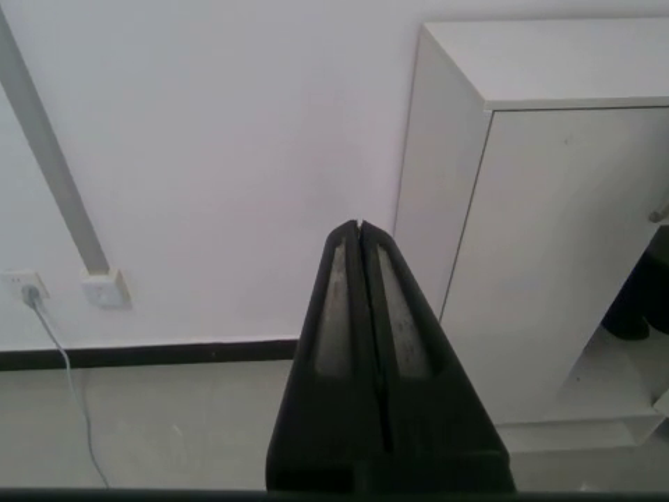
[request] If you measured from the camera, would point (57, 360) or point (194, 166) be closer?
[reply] point (194, 166)
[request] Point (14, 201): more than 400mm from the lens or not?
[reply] Yes
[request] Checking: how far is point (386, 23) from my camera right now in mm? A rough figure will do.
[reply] 645
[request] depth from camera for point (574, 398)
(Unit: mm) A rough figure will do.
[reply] 927
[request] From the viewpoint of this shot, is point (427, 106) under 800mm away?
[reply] Yes
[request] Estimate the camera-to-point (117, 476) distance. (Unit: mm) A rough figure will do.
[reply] 924
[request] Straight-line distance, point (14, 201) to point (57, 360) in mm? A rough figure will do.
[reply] 466
